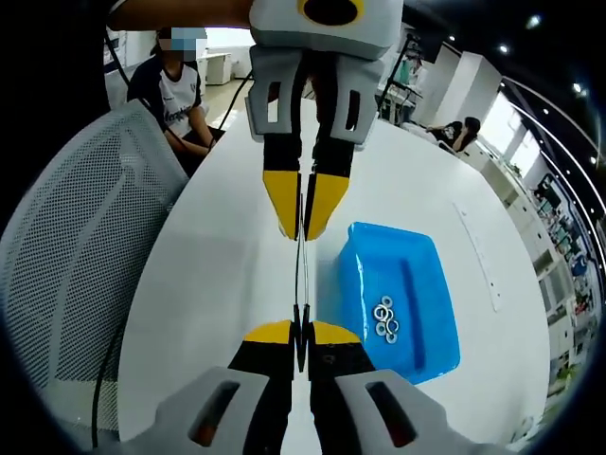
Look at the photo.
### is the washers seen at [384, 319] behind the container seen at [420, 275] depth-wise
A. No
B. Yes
A. No

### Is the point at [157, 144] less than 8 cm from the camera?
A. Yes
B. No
B. No

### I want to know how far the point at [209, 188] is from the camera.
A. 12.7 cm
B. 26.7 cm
B. 26.7 cm

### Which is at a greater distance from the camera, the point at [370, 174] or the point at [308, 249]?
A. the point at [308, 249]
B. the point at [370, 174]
B. the point at [370, 174]

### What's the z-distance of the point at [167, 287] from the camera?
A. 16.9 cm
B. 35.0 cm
A. 16.9 cm

